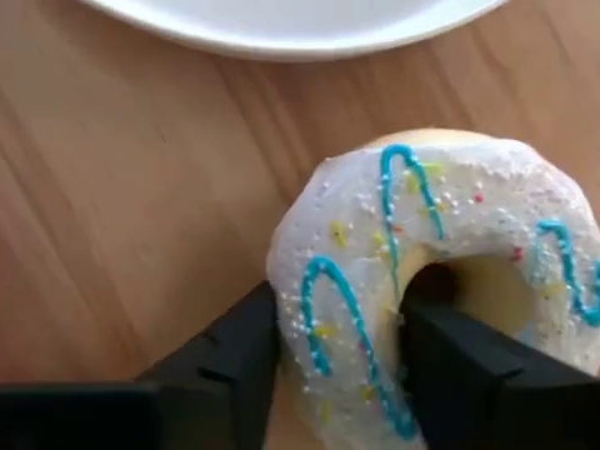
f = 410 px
I need to point straight at the white plate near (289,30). How much left/right, how much up/down?
=> left by 1.2 centimetres, then up by 6.6 centimetres
I need to point straight at the sprinkled donut. How much left/right, how much up/down?
=> right by 1.8 centimetres, then up by 3.4 centimetres
Checking: how far is the sprinkled donut from my camera right now?
=> approximately 7.7 centimetres
